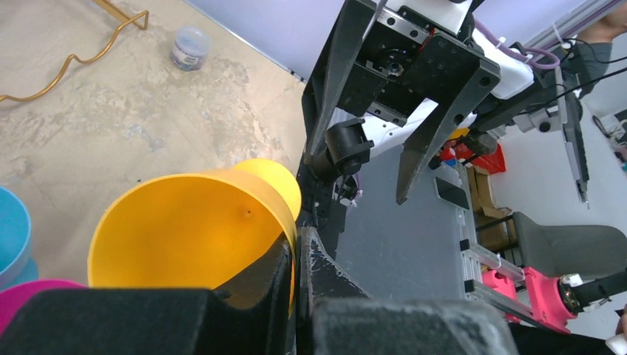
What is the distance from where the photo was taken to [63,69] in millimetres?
457

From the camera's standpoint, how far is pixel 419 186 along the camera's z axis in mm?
863

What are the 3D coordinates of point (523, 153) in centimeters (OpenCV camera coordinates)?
(172.4, -22.7, 264.2)

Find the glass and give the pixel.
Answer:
(192,229)

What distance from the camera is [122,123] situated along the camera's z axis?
0.480 m

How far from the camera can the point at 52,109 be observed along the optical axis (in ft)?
1.420

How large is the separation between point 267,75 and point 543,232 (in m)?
2.228

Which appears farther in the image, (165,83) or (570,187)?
(570,187)

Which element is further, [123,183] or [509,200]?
[509,200]

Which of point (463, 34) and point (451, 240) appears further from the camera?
point (451, 240)

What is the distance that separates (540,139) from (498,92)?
260.7 cm

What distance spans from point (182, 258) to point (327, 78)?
15.6 cm

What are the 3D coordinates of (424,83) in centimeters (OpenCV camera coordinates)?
(8.8, -8.0, 26.0)

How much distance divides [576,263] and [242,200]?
2366mm

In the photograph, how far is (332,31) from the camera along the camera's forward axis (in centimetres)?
23.3

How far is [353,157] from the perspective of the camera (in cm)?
55.4

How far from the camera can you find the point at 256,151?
0.606 meters

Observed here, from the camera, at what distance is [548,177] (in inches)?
93.94
